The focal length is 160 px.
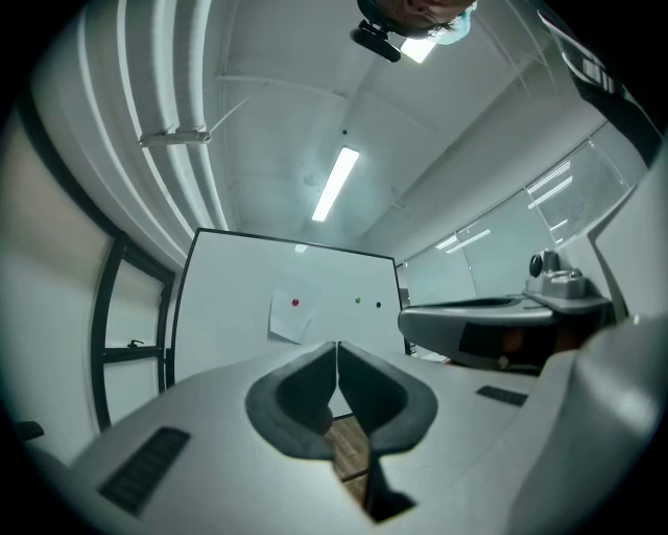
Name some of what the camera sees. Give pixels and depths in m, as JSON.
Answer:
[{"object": "red magnet", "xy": [294, 303], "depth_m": 0.683}, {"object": "whiteboard", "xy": [241, 312], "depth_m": 0.579}, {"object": "green magnet", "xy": [358, 301], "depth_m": 0.810}]

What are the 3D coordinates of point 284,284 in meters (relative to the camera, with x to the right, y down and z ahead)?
(-0.229, 0.085, 0.698)

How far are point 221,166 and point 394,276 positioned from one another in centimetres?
245.6

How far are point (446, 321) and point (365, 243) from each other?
4118mm

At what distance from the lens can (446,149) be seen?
1753 millimetres

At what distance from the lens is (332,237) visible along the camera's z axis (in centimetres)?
366.5

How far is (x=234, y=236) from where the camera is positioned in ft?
2.252

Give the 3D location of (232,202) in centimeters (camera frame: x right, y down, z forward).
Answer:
(-178.8, -112.2, 236.6)

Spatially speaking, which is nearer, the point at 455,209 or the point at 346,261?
the point at 346,261

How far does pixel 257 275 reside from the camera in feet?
2.181

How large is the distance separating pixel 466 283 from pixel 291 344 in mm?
2792

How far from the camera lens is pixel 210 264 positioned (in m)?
0.593

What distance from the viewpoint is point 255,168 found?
77.29 inches

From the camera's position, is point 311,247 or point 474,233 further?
point 474,233

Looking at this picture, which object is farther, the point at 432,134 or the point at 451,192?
the point at 451,192

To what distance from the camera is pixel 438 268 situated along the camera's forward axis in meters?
2.646

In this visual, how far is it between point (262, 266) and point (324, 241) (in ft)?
10.489

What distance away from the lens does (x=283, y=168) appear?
2028mm
